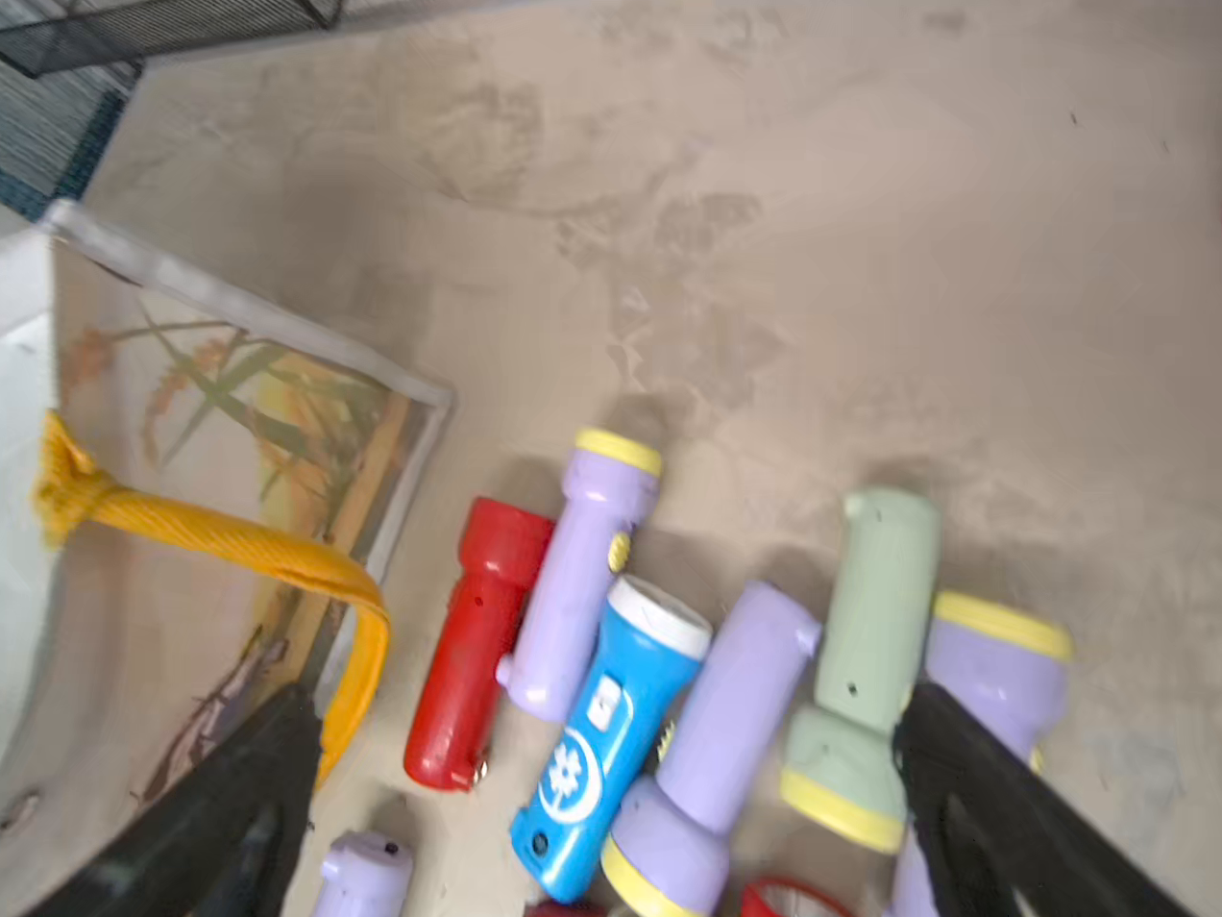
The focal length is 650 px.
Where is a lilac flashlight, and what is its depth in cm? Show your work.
Location: (368, 862)
Endpoints: (322, 884), (403, 903)
Size in pixels = √((403 - 322)² + (903 - 884)²) = 83 px
Real size ≈ 3.6 cm
Depth = focal length · real size / size in pixels = 650 · 3.6 / 83 = 28.2 cm
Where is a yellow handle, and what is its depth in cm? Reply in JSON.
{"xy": [80, 494], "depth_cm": 17.5}
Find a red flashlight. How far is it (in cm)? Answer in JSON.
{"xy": [502, 538], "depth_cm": 31.2}
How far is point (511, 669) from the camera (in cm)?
29.5
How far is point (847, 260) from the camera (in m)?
0.346
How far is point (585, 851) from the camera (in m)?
0.262
